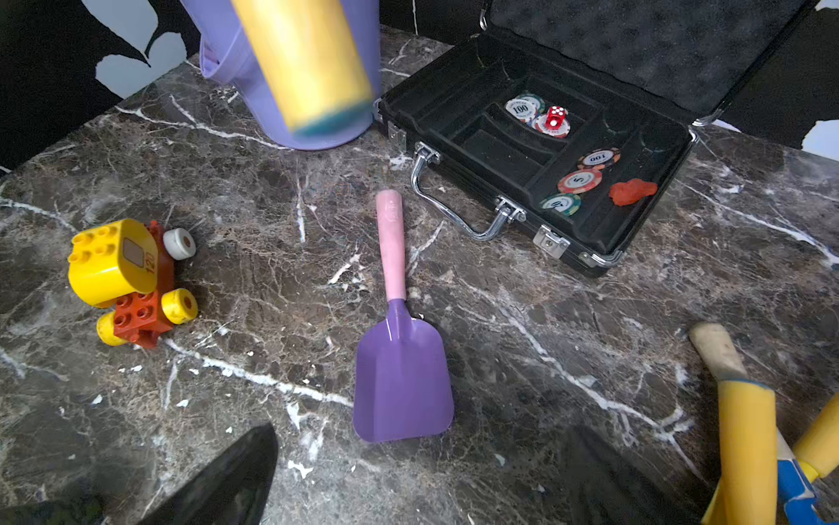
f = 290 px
Q: The purple scoop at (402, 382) is how far from the camera?
[A] 22.6 cm
[B] 12.1 cm
[C] 78.9 cm
[D] 42.3 cm
A: A
Q: Exercise: find the lateral displacement from the fingertips to the purple scoop. [centimeters]
A: 1.1 cm left
